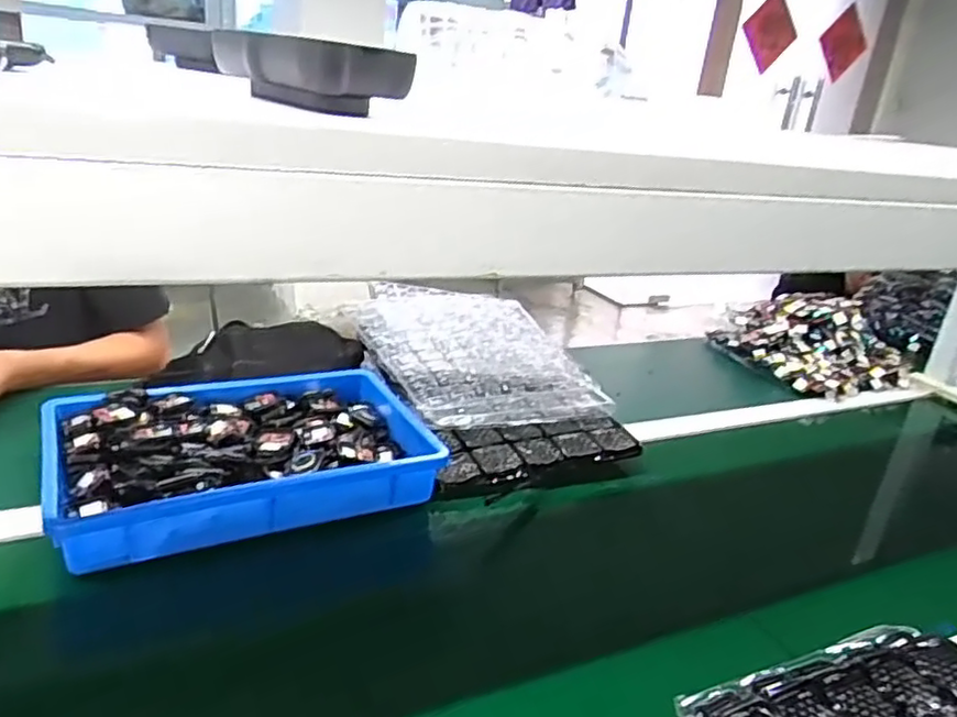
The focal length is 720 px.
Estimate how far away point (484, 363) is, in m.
0.99
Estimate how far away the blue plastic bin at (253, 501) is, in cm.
77.5
